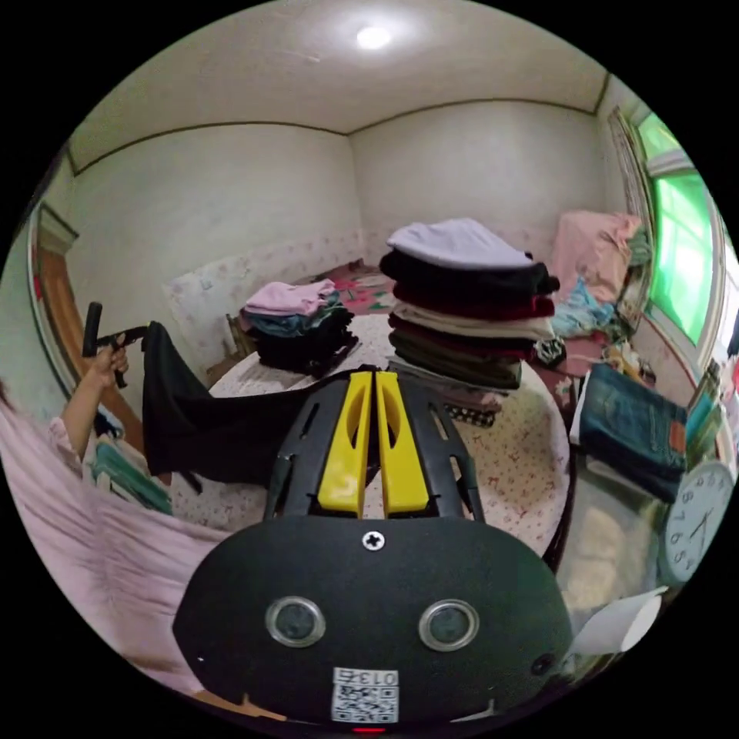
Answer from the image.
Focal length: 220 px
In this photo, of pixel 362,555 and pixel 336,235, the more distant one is pixel 336,235.
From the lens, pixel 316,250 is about 2.58 m away.
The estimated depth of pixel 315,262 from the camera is 2.63 m.
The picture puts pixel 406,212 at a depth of 2.52 m.
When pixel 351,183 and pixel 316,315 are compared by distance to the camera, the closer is pixel 316,315.
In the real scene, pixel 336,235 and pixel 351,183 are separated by 0.98 m, point to point.
